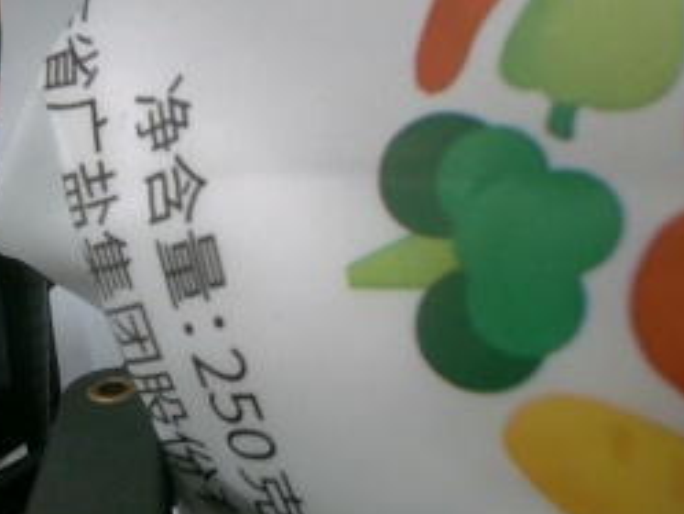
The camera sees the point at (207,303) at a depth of 3 inches.
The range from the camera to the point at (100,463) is 3 inches.
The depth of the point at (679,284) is 2 inches.
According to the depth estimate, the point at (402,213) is 2 inches from the camera.
